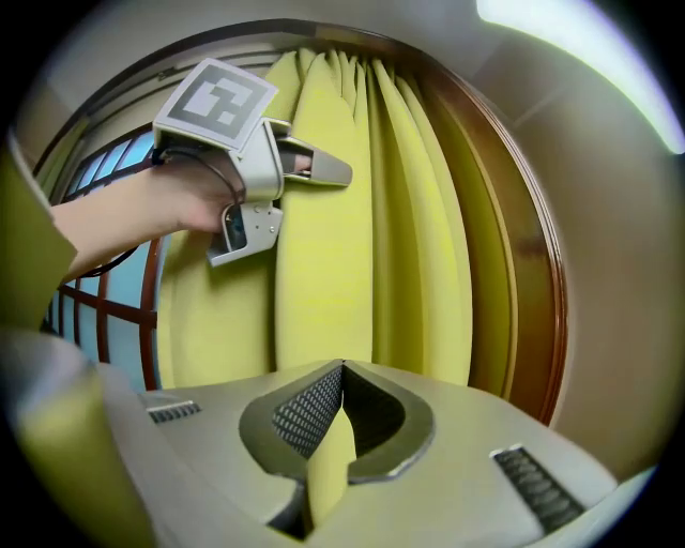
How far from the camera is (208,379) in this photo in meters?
0.148

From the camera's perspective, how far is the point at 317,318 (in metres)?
0.158

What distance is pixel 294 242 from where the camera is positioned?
0.520 ft

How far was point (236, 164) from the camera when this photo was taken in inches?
3.90

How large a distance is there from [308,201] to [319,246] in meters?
0.052

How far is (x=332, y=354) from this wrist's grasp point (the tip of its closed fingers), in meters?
0.060

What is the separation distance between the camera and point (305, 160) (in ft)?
0.520

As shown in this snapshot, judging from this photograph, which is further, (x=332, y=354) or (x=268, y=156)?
(x=332, y=354)

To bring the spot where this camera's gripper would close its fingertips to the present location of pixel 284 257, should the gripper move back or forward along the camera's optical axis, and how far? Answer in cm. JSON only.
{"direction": "forward", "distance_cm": 4.8}

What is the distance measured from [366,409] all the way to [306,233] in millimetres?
156

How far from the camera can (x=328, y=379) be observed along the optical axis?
8.3cm

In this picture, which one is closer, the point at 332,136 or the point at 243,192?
the point at 243,192

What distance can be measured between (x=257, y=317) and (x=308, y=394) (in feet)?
0.419

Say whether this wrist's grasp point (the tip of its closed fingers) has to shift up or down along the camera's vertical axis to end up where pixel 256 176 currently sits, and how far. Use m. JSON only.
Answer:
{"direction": "up", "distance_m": 0.136}

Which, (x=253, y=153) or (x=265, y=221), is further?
(x=265, y=221)

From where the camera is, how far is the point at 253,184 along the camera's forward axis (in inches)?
4.65

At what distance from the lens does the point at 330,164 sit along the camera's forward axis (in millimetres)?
165

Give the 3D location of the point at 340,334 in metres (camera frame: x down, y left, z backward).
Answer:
(0.064, 0.004, -0.162)

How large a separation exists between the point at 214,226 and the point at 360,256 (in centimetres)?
15.4

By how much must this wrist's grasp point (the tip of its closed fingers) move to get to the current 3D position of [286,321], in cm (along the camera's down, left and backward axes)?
(-0.5, 5.1, -4.6)

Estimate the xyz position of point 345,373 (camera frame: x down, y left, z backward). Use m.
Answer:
(0.064, 0.000, -0.094)

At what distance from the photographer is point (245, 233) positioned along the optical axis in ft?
0.448

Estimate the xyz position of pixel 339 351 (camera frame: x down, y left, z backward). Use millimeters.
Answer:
(82, 5, -159)

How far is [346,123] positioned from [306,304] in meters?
0.266

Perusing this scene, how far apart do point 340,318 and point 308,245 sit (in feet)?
0.271
